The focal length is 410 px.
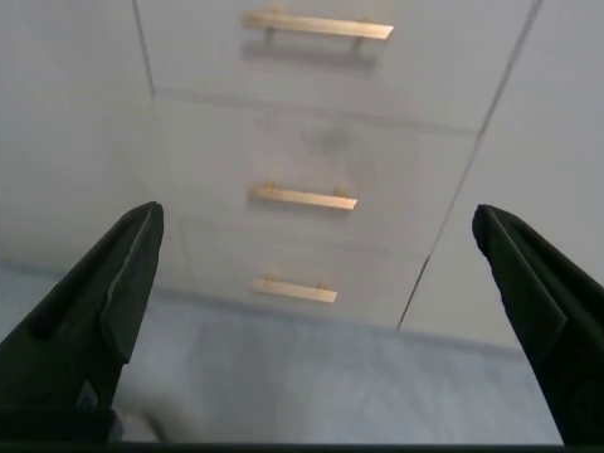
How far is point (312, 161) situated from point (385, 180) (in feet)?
0.326

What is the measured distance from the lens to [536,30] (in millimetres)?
388

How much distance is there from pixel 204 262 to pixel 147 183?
194 millimetres

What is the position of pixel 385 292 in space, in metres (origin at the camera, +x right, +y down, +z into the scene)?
(0.146, 0.116, 0.727)

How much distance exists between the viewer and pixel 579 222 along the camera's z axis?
0.549m

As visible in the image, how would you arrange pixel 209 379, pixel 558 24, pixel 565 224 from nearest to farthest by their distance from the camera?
pixel 558 24 < pixel 565 224 < pixel 209 379

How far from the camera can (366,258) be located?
669mm

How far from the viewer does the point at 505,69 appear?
1.374ft

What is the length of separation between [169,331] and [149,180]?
0.375 m

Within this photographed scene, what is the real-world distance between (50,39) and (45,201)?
31.7cm

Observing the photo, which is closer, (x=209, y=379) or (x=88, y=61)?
(x=88, y=61)

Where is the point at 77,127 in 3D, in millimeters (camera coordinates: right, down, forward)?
(-302, -133, 546)

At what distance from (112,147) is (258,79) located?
240mm

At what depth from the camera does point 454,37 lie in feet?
1.319

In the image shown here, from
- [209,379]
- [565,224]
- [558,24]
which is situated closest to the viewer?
[558,24]

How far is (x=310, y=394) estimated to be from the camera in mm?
779

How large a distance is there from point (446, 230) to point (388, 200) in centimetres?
10.1

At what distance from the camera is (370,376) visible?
80.7 centimetres

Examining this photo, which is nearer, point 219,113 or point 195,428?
point 219,113

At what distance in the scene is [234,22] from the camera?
0.422m

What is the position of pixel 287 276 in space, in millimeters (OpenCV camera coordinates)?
(-26, 88, 735)

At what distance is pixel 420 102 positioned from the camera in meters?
0.459

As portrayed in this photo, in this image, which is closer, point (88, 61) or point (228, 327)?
point (88, 61)
